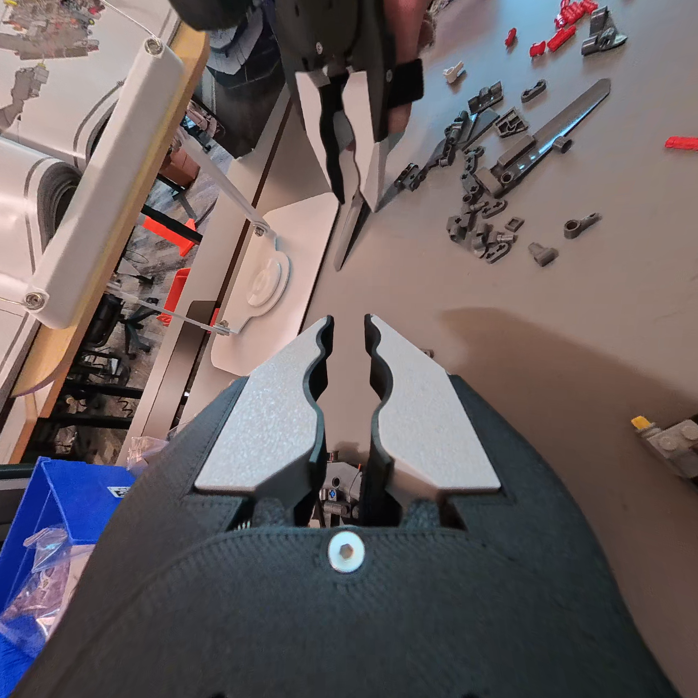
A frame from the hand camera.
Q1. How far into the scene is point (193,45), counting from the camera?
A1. 226 mm

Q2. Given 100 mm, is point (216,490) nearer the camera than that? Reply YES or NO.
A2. YES

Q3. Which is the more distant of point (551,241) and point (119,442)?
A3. point (119,442)

